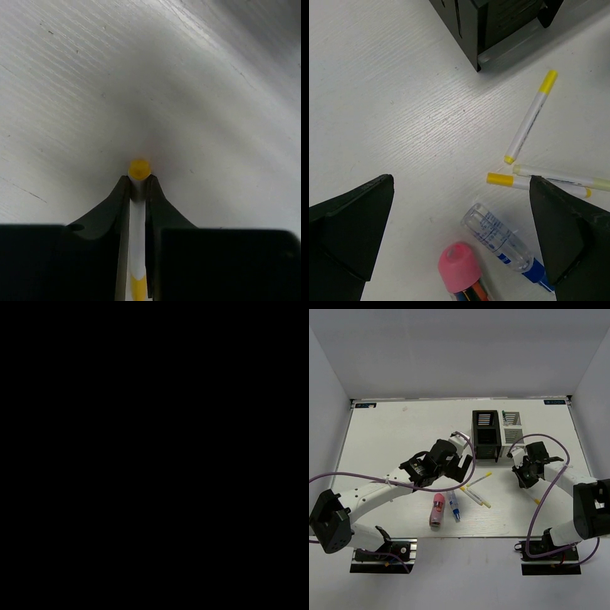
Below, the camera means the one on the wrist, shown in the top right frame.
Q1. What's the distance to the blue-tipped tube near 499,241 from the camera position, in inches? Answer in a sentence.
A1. The distance from the camera to the blue-tipped tube near 499,241 is 10.4 in.

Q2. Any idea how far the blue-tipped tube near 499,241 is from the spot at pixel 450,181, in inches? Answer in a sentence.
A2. A straight line from the blue-tipped tube near 499,241 to the spot at pixel 450,181 would be 3.5 in long.

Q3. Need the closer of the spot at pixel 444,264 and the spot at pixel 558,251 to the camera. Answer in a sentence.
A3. The spot at pixel 444,264 and the spot at pixel 558,251 differ in depth, and the closer of them is the spot at pixel 558,251.

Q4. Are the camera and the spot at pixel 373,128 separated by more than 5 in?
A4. yes

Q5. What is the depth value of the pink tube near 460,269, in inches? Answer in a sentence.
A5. Along the camera's viewing axis, the pink tube near 460,269 is 10.1 in out.

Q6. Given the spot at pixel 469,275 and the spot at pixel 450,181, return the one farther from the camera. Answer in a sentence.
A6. When the spot at pixel 469,275 and the spot at pixel 450,181 are compared by camera distance, the farther is the spot at pixel 450,181.

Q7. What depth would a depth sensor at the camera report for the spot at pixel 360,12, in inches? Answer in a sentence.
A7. The depth of the spot at pixel 360,12 is 12.4 in.

